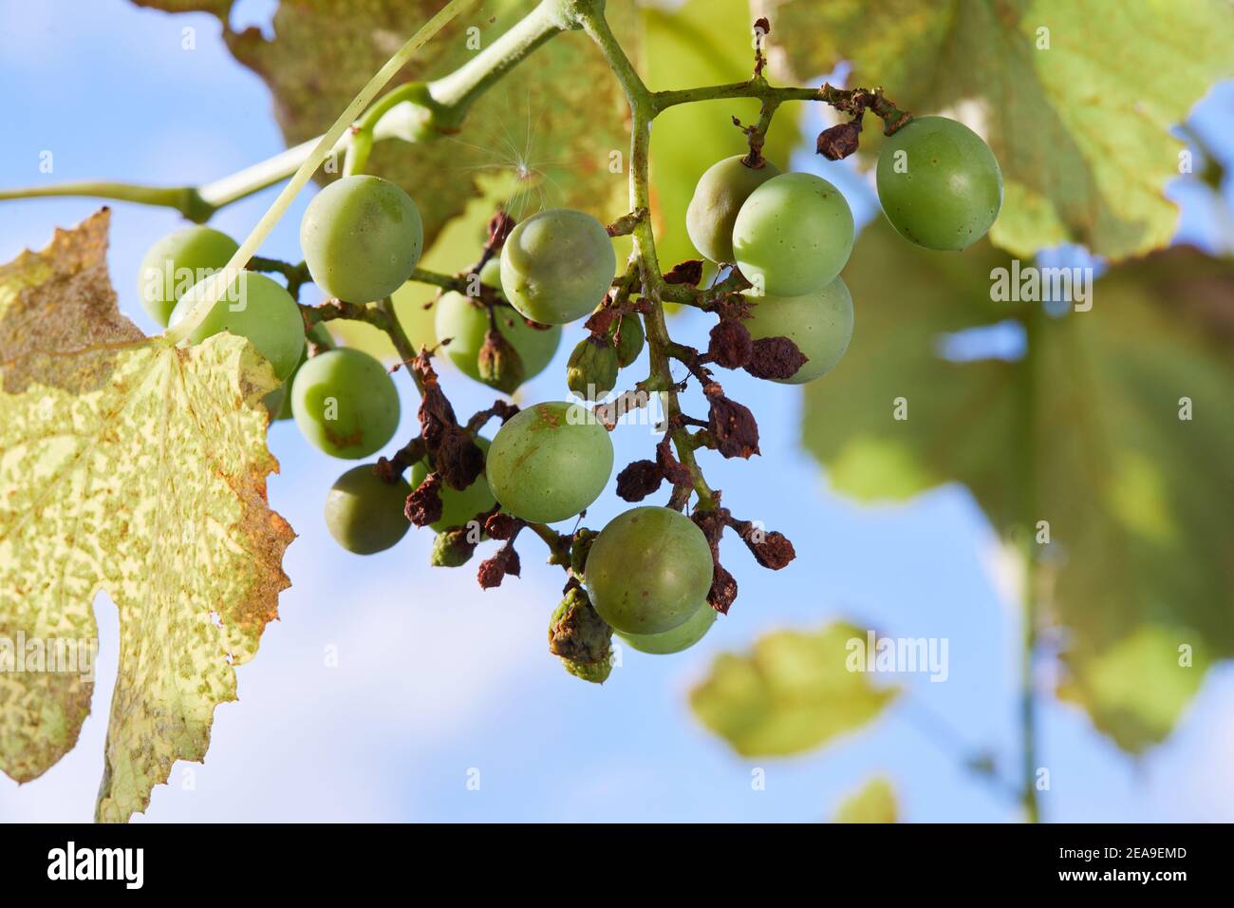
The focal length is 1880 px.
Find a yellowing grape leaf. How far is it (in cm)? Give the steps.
Position in the image: (789, 692)
Opposite edges: (695, 711), (895, 690)
Apparent span = sqrt((895 - 695)^2 + (711 - 690)^2) = 201 px
Actual span: about 4.7 cm
Depth = focal length * actual span / apparent span = 1880 * 4.7 / 201 = 44.0 cm
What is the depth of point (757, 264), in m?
0.21
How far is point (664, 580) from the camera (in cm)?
20.3
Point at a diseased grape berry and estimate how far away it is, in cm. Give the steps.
Position in the image: (939, 183)
Opposite edges: (908, 122), (970, 245)
Apparent span = sqrt((970 - 908)^2 + (245 - 122)^2) = 138 px
Actual span: about 1.6 cm
Depth = focal length * actual span / apparent span = 1880 * 1.6 / 138 = 21.8 cm
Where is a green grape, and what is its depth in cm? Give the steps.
Position in the image: (252, 319)
Opposite edges: (185, 293), (304, 339)
Apparent span = sqrt((304 - 185)^2 + (339 - 293)^2) = 128 px
Actual span: about 1.5 cm
Depth = focal length * actual span / apparent span = 1880 * 1.5 / 128 = 22.0 cm
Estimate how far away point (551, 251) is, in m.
0.21
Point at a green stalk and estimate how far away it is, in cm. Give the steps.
Position in the image: (1029, 556)
Opposite edges: (1029, 820), (1037, 308)
Apparent span = sqrt((1037 - 1029)^2 + (820 - 308)^2) = 512 px
Actual span: about 10.4 cm
Depth = focal length * actual span / apparent span = 1880 * 10.4 / 512 = 38.2 cm
